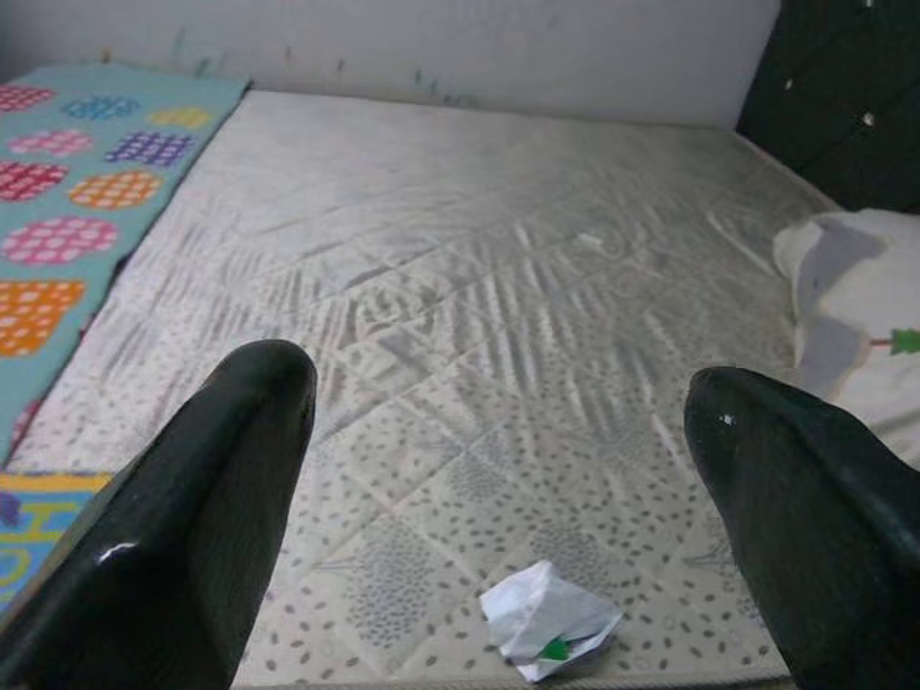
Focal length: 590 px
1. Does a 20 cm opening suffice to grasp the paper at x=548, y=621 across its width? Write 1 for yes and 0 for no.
1
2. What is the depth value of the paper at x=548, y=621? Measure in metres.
roughly 0.393 m
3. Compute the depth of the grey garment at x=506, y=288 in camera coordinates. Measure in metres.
roughly 0.773 m
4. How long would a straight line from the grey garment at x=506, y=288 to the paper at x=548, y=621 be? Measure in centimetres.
roughly 46.1 cm
